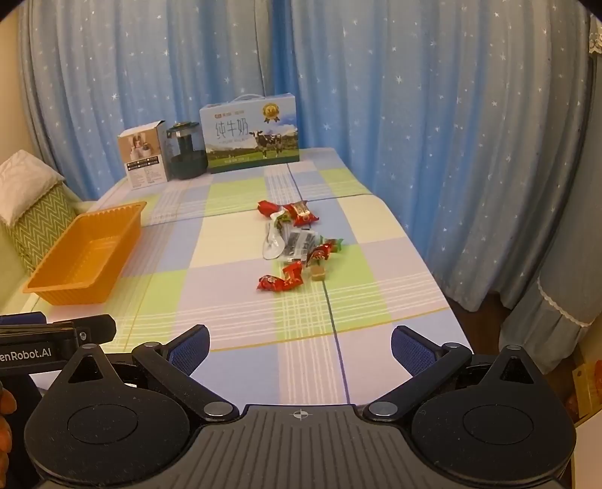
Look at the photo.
[request] which one is more distant the point at (523, 268) or the point at (345, 53)
[1] the point at (345, 53)
[2] the point at (523, 268)
[reply] 2
[request] Give me the depth of the point at (360, 223).
[1] 0.316 m
[2] 0.534 m
[reply] 2
[request] Camera distance of the point at (205, 186)?
[1] 0.446 m
[2] 0.728 m
[3] 1.188 m
[4] 1.939 m
[reply] 2
[request] Compute the depth of the point at (424, 301) in camera coordinates.
[1] 0.235 m
[2] 0.370 m
[reply] 2
[request] Find the depth of the point at (161, 204).
[1] 0.996 m
[2] 1.499 m
[3] 0.662 m
[reply] 3
[request] Please report the distance between the lens and the point at (413, 121).
[1] 1.760 m
[2] 0.837 m
[reply] 2
